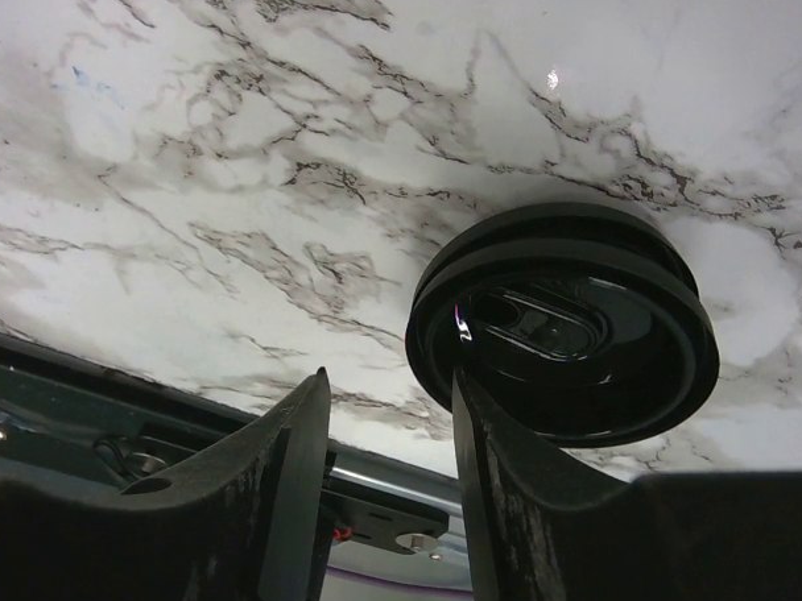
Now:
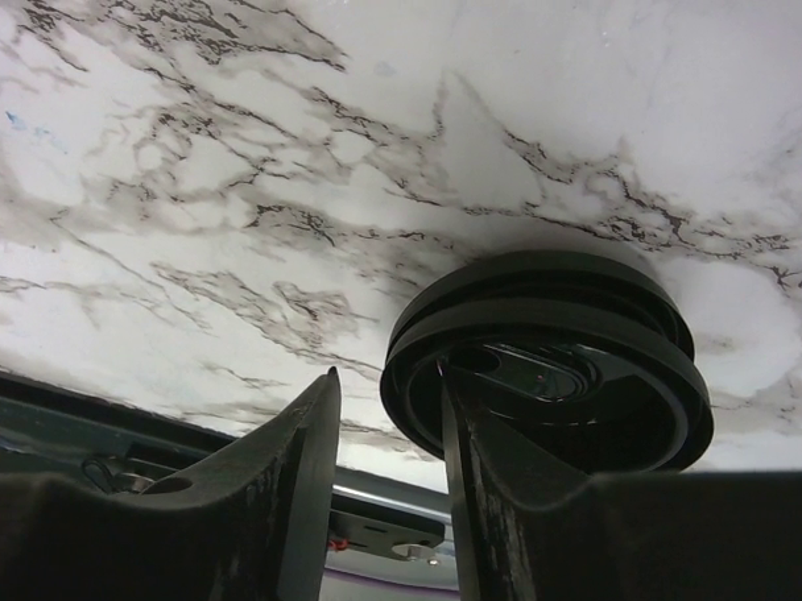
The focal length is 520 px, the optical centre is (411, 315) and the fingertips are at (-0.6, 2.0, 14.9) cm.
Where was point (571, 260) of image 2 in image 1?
[587, 210]
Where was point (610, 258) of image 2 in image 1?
[623, 212]
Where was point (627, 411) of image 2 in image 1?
[636, 365]
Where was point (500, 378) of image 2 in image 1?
[517, 334]
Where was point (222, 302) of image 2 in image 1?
[252, 264]
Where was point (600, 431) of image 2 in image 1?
[611, 386]
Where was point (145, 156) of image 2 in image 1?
[197, 111]
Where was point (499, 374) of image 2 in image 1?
[513, 328]
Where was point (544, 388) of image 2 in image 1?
[556, 342]
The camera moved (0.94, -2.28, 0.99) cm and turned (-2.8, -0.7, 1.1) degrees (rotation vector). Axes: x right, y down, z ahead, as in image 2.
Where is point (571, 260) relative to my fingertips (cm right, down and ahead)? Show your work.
In image 1: (587, 210)
Lens distortion: small
Without the rotation = (587, 210) rotated by (2.8, 0.7, -1.1) degrees = (594, 179)
Shift in y = 179 - 260 = -81 px
Pixels from centre = 179 - 315 = -136 px
Depth = (focal length * move down - pixels from centre * move ahead) / shift = (520 * (-2.28) - (-136) * 0.99) / (-81) = (-1185.6 - (-134.64)) / (-81) = -1050.96 / (-81) = 13.0 cm
Right of the camera = (x - centre x) * depth / focal length = (571 - 411) * 13.0 / 520 = 4.0 cm
Down from the camera = (y - centre y) * depth / focal length = (260 - 315) * 13.0 / 520 = -1.4 cm
Offset = (right, down, depth) - fingertips = (4.0, -1.4, 13.0) - (-0.6, 2.0, 14.9) = (4.6, -3.4, -1.9) cm
Would the fingertips close on that exact spot? no
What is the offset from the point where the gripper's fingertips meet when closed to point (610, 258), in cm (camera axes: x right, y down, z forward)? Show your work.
In image 1: (623, 212)
Lens distortion: small
Without the rotation = (623, 212) rotated by (2.8, 0.7, -1.1) degrees = (631, 181)
Shift in y = 181 - 258 = -77 px
Pixels from centre = 181 - 315 = -134 px
Depth = (focal length * move down - pixels from centre * move ahead) / shift = (520 * (-2.28) - (-134) * 0.99) / (-77) = (-1185.6 - (-132.66)) / (-77) = -1052.94 / (-77) = 13.7 cm
Right of the camera = (x - centre x) * depth / focal length = (610 - 411) * 13.7 / 520 = 5.2 cm
Down from the camera = (y - centre y) * depth / focal length = (258 - 315) * 13.7 / 520 = -1.5 cm
Offset = (right, down, depth) - fingertips = (5.2, -1.5, 13.7) - (-0.6, 2.0, 14.9) = (5.8, -3.5, -1.2) cm
Would the fingertips close on that exact spot? no
